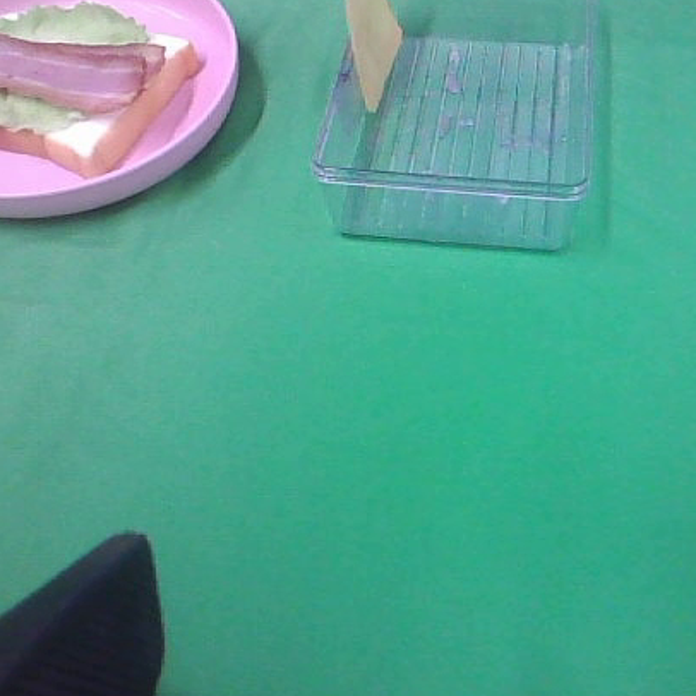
**The gripper needs to line up with the bacon @ (90, 79); what side-to-side move does that take? Round it. Use a full sentence.**
The side-to-side move that centers the gripper on the bacon @ (90, 79) is 18 centimeters left.

**Estimate the camera's range to the bacon @ (90, 79). Round it. Use a full sentence.**
The image puts the bacon @ (90, 79) at a depth of 47 centimeters.

**Using the camera on my hand, how far up or down is the bacon @ (90, 79) from where I point? Round it. Use a full sentence.**
The tool-frame vertical offset from the gripper line to the bacon @ (90, 79) comes out to 5 centimeters up.

